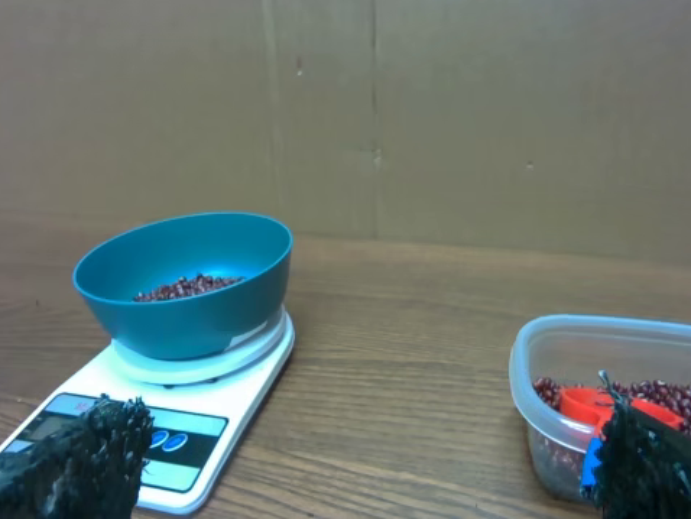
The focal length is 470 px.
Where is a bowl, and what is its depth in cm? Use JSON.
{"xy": [224, 243], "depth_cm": 45.5}
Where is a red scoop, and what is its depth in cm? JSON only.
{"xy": [587, 404], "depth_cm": 27.8}
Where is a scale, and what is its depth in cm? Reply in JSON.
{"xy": [201, 393], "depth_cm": 34.1}
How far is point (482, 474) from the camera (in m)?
0.30
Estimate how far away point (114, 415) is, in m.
0.08
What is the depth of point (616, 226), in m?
0.56
